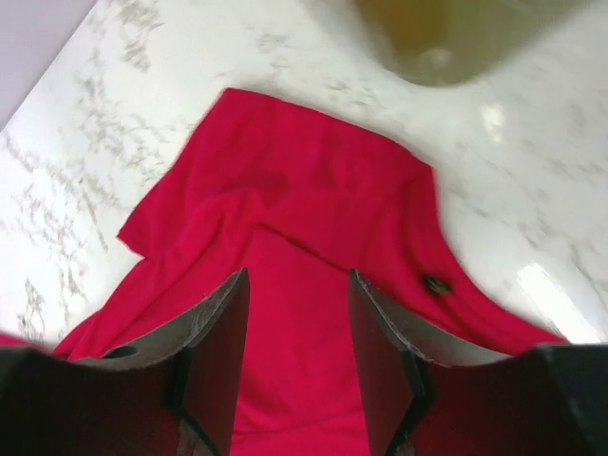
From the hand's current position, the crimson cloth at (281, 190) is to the left.
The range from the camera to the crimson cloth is 0.306m.
